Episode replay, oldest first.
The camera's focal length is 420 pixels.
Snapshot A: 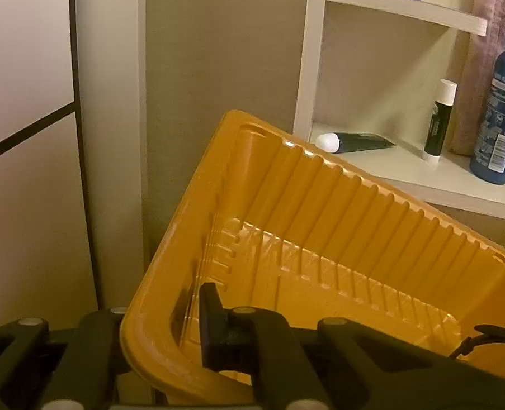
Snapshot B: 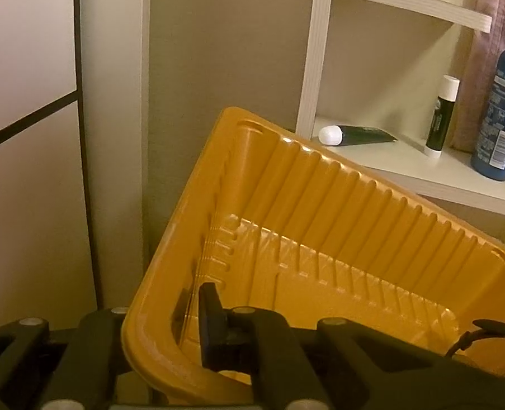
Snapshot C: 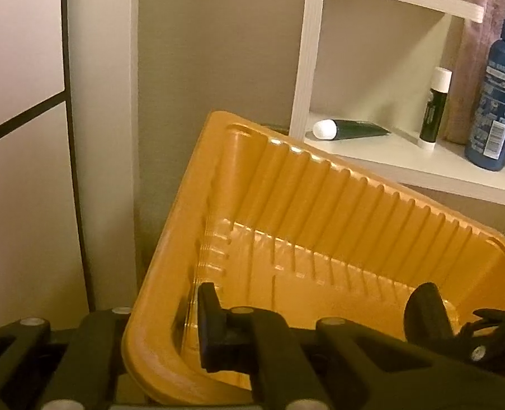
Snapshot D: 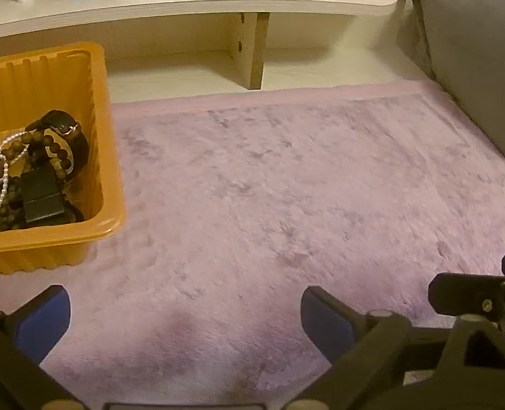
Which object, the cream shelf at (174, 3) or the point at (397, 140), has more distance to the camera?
point at (397, 140)

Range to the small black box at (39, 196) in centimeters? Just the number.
22.1

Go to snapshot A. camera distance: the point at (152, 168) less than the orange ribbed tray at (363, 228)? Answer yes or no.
no

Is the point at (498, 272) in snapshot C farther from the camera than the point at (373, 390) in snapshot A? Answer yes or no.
yes

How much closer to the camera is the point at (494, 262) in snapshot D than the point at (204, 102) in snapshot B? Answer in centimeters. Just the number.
11.0

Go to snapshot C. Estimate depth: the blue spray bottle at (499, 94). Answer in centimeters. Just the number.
29.2

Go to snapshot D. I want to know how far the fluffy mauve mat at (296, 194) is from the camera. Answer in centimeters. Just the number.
31.3

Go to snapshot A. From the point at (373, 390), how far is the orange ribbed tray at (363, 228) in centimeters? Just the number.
22.0

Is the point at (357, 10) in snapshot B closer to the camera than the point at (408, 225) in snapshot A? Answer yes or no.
no

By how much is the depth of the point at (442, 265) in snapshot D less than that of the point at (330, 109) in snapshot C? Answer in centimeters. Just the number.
9.6

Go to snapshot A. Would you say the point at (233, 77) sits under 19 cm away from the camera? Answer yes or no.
no

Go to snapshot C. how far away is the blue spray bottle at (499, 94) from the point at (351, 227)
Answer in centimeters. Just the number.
17.0

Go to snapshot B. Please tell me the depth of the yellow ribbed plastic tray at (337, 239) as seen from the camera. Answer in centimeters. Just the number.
28.8

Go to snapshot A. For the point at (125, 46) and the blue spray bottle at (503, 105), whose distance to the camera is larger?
point at (125, 46)

